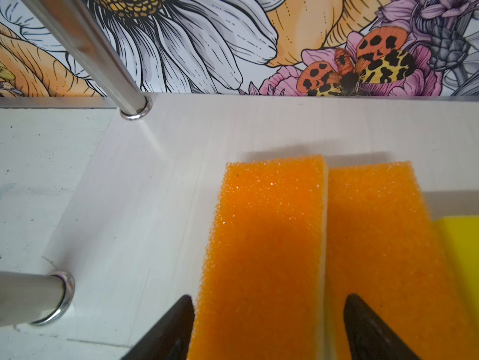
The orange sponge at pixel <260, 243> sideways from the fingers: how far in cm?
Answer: Left by 0.6 cm.
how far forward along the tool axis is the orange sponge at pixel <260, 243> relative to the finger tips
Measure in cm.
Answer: Roughly 2.8 cm.
